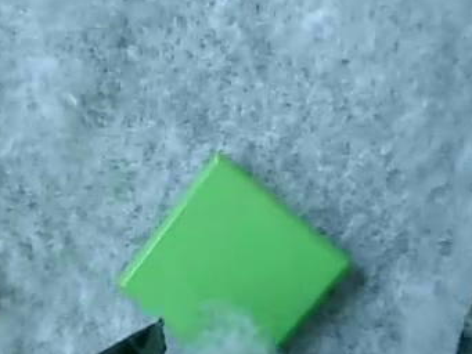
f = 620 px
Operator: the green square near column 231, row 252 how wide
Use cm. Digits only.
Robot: 4
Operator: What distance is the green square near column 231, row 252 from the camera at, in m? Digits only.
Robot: 0.13
